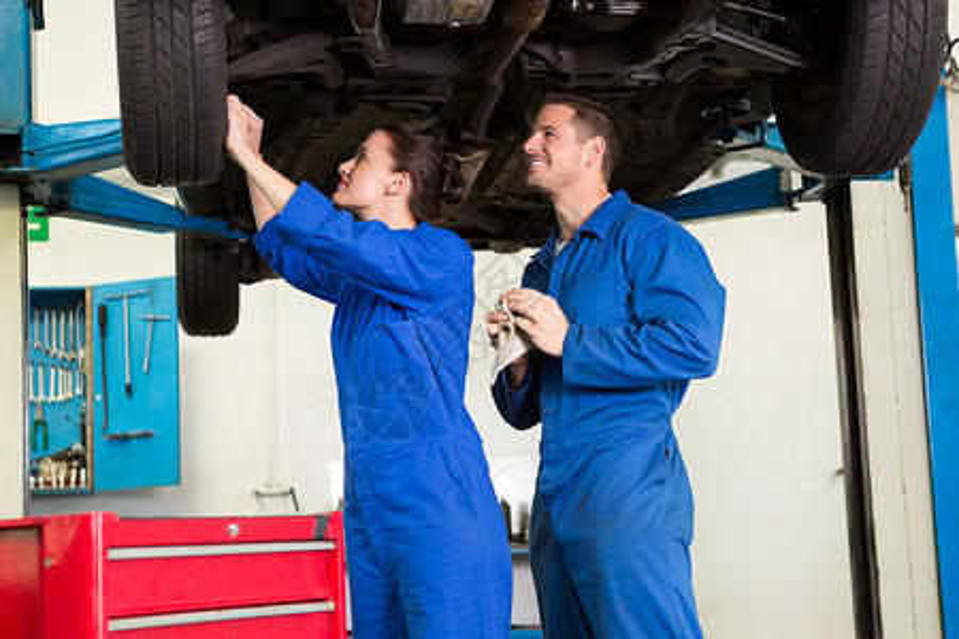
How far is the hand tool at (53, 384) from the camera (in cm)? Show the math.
Edge pixels: (53, 365), (52, 402)
Actual size across the line of sight ≈ 19.8 cm
Size in pixels = √((53 - 52)² + (402 - 365)²) = 37 px
Focal length ≈ 1180 px
Distance = focal length · actual size / size in pixels = 1180 · 19.8 / 37 = 631.5 cm
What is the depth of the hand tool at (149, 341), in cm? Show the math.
Edge pixels: (167, 315), (144, 373)
Actual size across the line of sight ≈ 31.7 cm
Size in pixels = √((167 - 144)² + (373 - 315)²) = 62 px
Distance = focal length · actual size / size in pixels = 1180 · 31.7 / 62 = 603.3 cm
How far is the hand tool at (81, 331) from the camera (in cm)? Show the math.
Edge pixels: (82, 303), (83, 371)
Actual size across the line of sight ≈ 36.4 cm
Size in pixels = √((83 - 82)² + (371 - 303)²) = 68 px
Distance = focal length · actual size / size in pixels = 1180 · 36.4 / 68 = 631.6 cm
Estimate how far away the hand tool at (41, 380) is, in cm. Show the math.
Edge pixels: (41, 363), (40, 402)
Actual size across the line of sight ≈ 21.2 cm
Size in pixels = √((41 - 40)² + (402 - 363)²) = 39 px
Distance = focal length · actual size / size in pixels = 1180 · 21.2 / 39 = 641.4 cm
